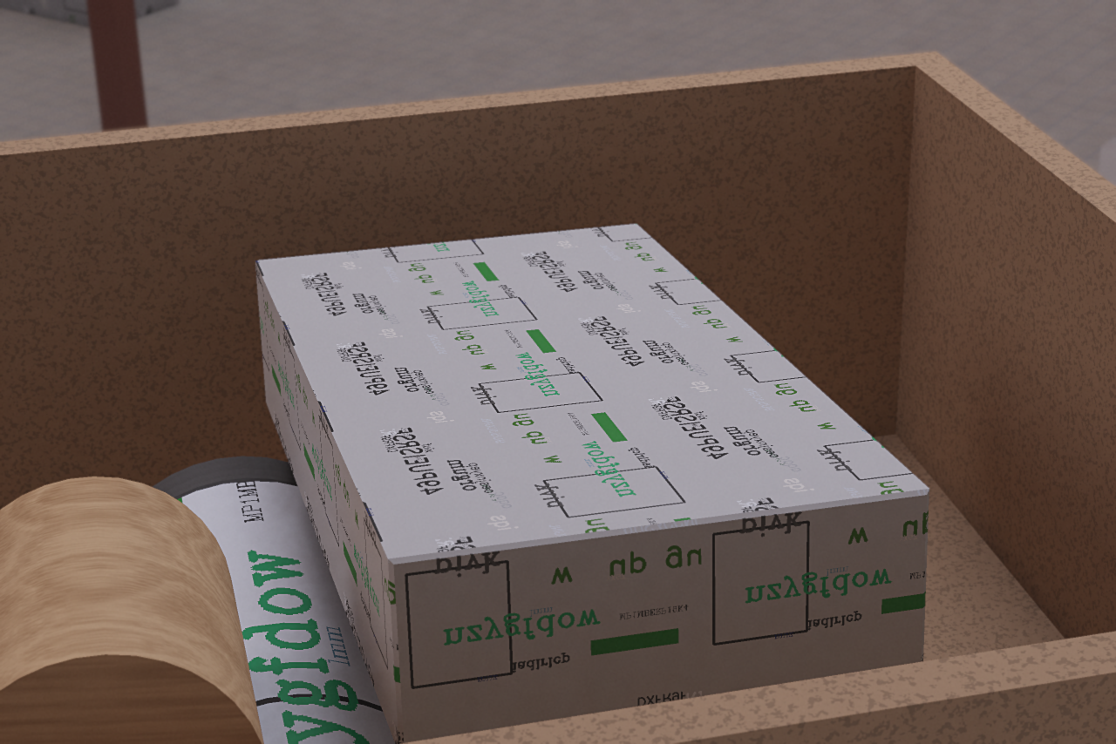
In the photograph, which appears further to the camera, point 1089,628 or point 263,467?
point 1089,628

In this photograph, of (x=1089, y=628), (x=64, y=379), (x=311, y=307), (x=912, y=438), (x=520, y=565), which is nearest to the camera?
(x=520, y=565)

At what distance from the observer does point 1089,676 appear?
331 millimetres

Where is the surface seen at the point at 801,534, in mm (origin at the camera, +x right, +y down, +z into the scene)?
(43, 29, 381)

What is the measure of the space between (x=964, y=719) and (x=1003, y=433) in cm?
25.4

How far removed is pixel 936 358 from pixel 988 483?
4.4 centimetres

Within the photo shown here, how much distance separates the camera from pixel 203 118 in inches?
129.80

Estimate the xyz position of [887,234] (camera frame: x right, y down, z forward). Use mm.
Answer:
(96, -40, 623)

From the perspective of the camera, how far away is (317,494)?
1.494 ft

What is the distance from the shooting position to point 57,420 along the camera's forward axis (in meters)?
0.59

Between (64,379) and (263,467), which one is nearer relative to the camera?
(263,467)

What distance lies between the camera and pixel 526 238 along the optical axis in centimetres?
54.6

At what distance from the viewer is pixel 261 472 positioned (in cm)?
49.9

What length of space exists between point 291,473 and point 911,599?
0.17 meters

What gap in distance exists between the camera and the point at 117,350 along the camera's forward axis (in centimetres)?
58.2

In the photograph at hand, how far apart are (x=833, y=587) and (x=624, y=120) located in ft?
0.76

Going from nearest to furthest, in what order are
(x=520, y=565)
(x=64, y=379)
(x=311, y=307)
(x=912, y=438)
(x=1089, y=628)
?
1. (x=520, y=565)
2. (x=311, y=307)
3. (x=1089, y=628)
4. (x=64, y=379)
5. (x=912, y=438)

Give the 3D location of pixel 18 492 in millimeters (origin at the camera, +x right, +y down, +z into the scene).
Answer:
(-149, 33, 594)

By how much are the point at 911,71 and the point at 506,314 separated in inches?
6.91

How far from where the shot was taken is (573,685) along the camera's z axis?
380 millimetres

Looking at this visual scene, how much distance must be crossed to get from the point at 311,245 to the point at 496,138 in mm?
58

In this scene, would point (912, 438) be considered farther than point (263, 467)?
Yes

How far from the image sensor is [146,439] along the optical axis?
596 mm
